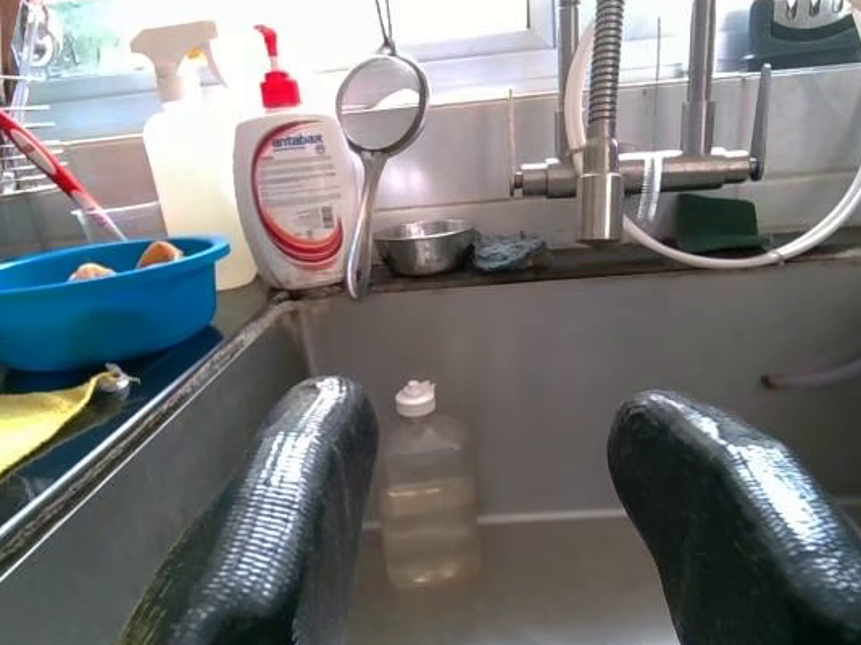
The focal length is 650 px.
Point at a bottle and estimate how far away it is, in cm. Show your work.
Location: (428, 492)
Opposite edges: (383, 486), (473, 479)
Size in the image = √((473 − 383)² + (486 − 479)²) = 90 px
Actual size ≈ 7.2 cm
Distance from the camera = focal length × actual size ÷ size in the image = 650 × 7.2 ÷ 90 = 52.0 cm
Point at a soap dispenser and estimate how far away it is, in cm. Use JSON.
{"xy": [187, 139], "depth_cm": 49.9}
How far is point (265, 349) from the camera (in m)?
0.45
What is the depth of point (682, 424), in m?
0.08
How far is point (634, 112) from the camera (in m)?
0.51
